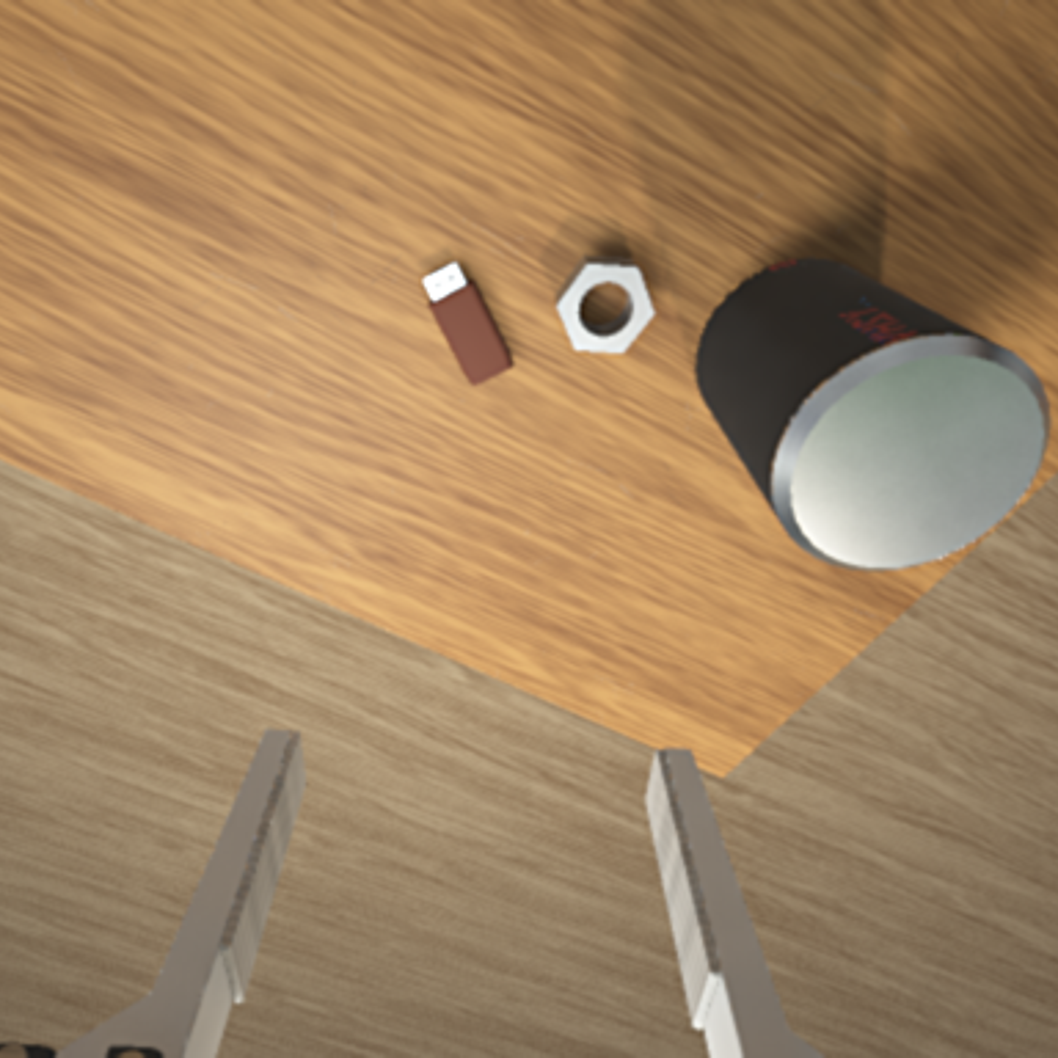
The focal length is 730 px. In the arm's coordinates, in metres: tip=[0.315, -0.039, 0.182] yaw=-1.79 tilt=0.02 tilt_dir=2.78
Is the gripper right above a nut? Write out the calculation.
Nut: at (615, 329)
Where the gripper would land: (491, 401)
Gap right in the image ≈ 0.047 m
Gap up in the image ≈ 0.036 m
Image right, in the arm's axes = (cos(yaw), sin(yaw)) = (cos(-1.79), sin(-1.79)) = (-0.217, -0.976)
Image up, in the arm's axes = (-sin(yaw), cos(yaw)) = (0.976, -0.217)
Move = gap right · image right + gap up · image up = 0.047 · (-0.217, -0.976) + 0.036 · (0.976, -0.217) = (0.025, -0.054) m
Target = tip + move = (0.315, -0.039) + (0.025, -0.054) = (0.340, -0.093) m
Distance to move = √(0.025² + (-0.054)²) = 0.060 m
Lined up (within 0.02 m)? 0.060 ≥ 0.02, so no
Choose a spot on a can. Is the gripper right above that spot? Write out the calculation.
Can: at (869, 414)
Where the gripper would land: (491, 401)
Gap right in the image ≈ 0.102 m
Gap up in the image ≈ 0.042 m
Image right, in the arm's axes = (cos(yaw), sin(yaw)) = (cos(-1.79), sin(-1.79)) = (-0.217, -0.976)
Image up, in the arm's axes = (-sin(yaw), cos(yaw)) = (0.976, -0.217)
Move = gap right · image right + gap up · image up = 0.102 · (-0.217, -0.976) + 0.042 · (0.976, -0.217) = (0.019, -0.109) m
Target = tip + move = (0.315, -0.039) + (0.019, -0.109) = (0.334, -0.148) m
Distance to move = √(0.019² + (-0.109)²) = 0.111 m
Lined up (within 0.02 m)? 0.111 ≥ 0.02, so no
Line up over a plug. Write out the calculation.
Plug: at (467, 326)
Where the gripper would land: (491, 401)
Gap right in the image ≈ -0.011 m
Gap up in the image ≈ 0.034 m
Image right, in the arm's axes = (cos(yaw), sin(yaw)) = (cos(-1.79), sin(-1.79)) = (-0.217, -0.976)
Image up, in the arm's axes = (-sin(yaw), cos(yaw)) = (0.976, -0.217)
Move = gap right · image right + gap up · image up = -0.011 · (-0.217, -0.976) + 0.034 · (0.976, -0.217) = (0.036, 0.003) m
Target = tip + move = (0.315, -0.039) + (0.036, 0.003) = (0.351, -0.036) m
Distance to move = √(0.036² + 0.003²) = 0.036 m
Lined up already (within 0.02 m)? 0.036 ≥ 0.02, so no
